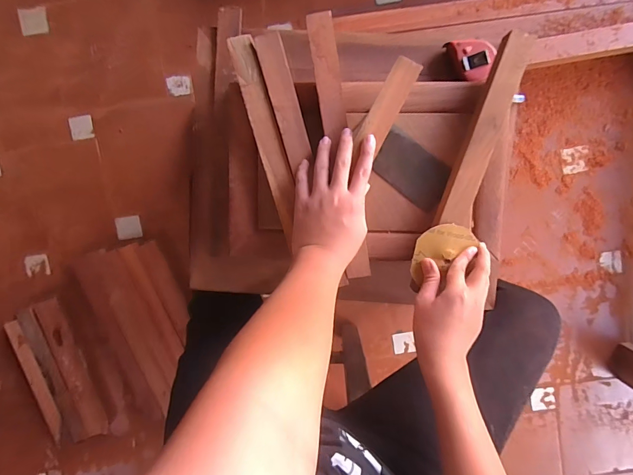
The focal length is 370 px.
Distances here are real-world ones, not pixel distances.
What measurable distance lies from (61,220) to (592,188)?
154.7 cm

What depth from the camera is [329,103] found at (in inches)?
18.50

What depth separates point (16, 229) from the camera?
114.4 centimetres

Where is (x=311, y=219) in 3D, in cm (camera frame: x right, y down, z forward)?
(-0.5, -2.1, 42.5)

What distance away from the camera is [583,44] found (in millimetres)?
897

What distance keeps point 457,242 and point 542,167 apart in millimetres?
748

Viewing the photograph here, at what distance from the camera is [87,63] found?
108.4 centimetres

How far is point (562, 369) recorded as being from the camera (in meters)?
1.096

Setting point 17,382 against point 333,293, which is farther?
point 17,382

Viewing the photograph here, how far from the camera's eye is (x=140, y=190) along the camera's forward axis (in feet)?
3.651

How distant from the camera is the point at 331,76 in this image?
1.531 ft

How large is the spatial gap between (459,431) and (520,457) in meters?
0.961

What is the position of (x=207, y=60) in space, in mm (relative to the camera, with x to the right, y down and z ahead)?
(-164, -266, 561)

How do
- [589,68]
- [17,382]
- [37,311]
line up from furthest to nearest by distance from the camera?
[17,382], [37,311], [589,68]

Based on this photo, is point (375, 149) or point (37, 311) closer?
point (375, 149)

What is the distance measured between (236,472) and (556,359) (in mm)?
1227

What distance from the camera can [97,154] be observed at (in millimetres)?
1104

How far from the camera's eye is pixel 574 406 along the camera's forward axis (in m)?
1.101

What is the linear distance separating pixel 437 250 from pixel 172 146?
0.902 meters

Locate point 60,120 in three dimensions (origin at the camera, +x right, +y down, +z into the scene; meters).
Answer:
(-0.766, -0.349, 1.115)

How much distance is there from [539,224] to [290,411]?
3.543ft

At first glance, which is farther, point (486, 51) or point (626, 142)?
point (626, 142)

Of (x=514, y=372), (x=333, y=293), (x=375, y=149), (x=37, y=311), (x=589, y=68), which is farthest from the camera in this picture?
(x=37, y=311)
